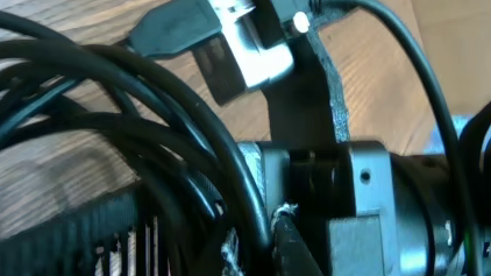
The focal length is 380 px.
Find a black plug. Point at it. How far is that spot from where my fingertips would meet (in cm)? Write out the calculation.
Where the fingertips would meet: pixel (260, 232), depth ~ 9.5 cm
Black plug: pixel (182, 23), depth ~ 12.8 cm
Ahead = object depth - fingertip depth = 12.8 - 9.5 = 3.3 cm
Right of the fingertips ~ -2.7 cm
Down from the fingertips ~ -5.9 cm
Total distance = sqrt(ahead**2 + right**2 + down**2) = sqrt(3.3**2 + (-2.7)**2 + (-5.9)**2) = 7.3 cm
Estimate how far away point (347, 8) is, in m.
0.151
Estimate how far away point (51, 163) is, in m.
0.235
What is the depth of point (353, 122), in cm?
52.6
